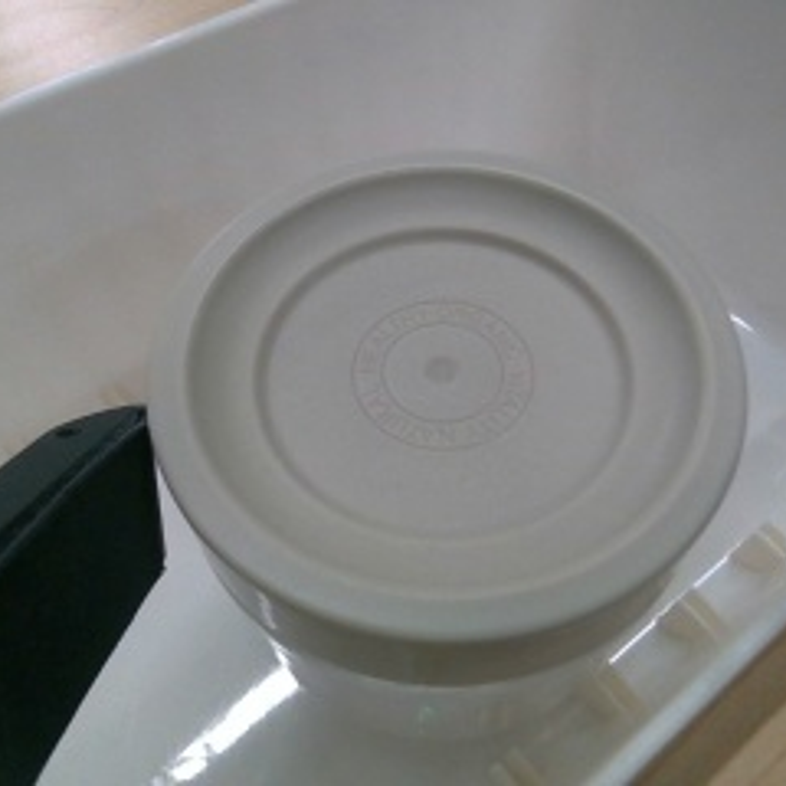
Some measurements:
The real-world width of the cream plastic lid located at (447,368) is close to 72mm.
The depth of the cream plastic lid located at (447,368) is 98mm.
